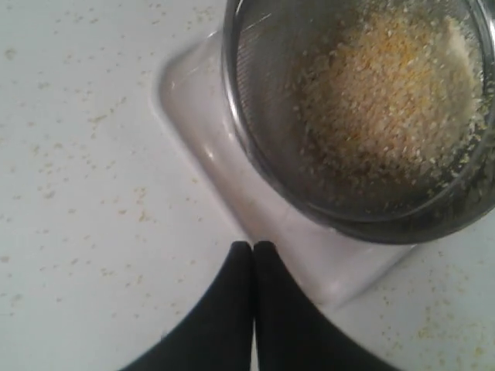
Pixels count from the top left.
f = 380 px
[request] What is the up/down distance the TCP must travel in the tool frame to align with the sieve at (268, 34)? Report lengths in centimetres.
[reply] 6.6 cm up
[request] Before grasping the sieve at (268, 34), does the gripper need to go left?
[reply] no
[request] How much reach is still needed along the approach axis to get level with the sieve at (268, 34)? Report lengths in centimetres.
[reply] roughly 16.3 cm
